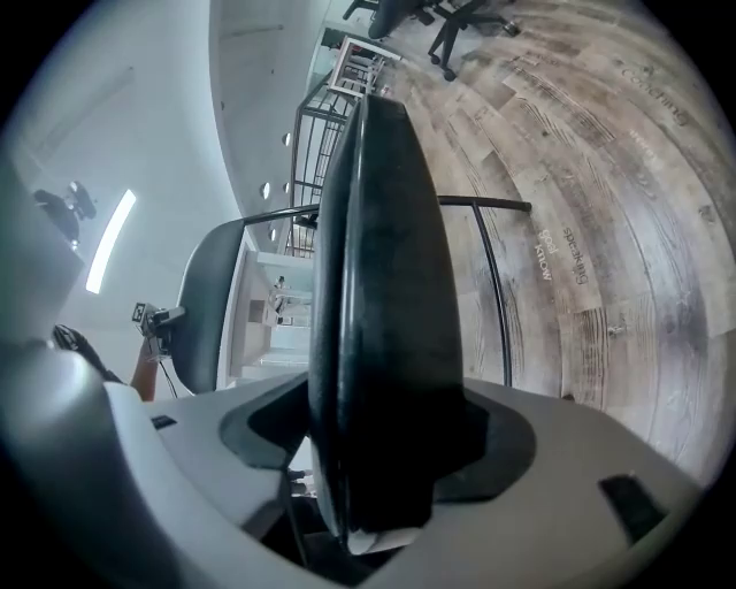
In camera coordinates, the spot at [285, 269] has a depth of 78.4 centimetres.
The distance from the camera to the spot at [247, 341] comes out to 81.5 centimetres.
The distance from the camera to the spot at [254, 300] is 75.5 centimetres.
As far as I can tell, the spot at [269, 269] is 75.4 centimetres from the camera.
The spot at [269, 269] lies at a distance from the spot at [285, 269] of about 7.7 centimetres.
